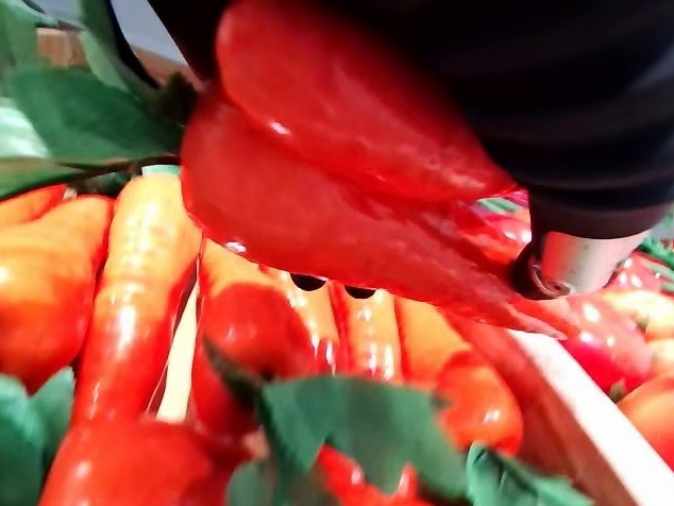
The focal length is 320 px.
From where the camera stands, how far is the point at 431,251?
73 millimetres

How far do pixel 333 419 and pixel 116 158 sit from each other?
0.086 m

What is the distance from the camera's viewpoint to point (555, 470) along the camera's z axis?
0.108m

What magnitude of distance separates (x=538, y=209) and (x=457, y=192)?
0.016 meters

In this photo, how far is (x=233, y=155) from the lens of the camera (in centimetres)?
6.3

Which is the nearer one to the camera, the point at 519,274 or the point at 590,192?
the point at 590,192

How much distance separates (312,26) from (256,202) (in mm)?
31

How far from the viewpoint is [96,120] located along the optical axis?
0.072 meters

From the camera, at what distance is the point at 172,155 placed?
77mm

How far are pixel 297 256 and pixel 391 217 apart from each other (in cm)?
2.3

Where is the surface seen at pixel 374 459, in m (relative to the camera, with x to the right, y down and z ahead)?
(0.011, 0.059, 0.090)

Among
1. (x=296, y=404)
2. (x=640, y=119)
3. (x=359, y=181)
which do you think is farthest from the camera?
(x=296, y=404)

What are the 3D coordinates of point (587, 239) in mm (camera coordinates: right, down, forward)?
(49, -3, 62)

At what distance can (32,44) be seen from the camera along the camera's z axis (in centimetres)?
8.8

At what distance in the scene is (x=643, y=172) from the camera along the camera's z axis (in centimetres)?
4.7

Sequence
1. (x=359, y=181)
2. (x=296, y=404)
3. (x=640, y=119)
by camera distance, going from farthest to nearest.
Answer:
(x=296, y=404) > (x=359, y=181) > (x=640, y=119)

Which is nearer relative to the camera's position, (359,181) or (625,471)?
(359,181)

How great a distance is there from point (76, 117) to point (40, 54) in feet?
0.114

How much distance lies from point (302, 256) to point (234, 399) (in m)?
0.050

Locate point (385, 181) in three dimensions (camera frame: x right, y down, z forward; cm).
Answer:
(0.9, -1.4, 6.2)

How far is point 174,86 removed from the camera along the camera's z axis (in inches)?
3.04

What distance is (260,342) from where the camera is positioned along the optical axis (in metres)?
0.097
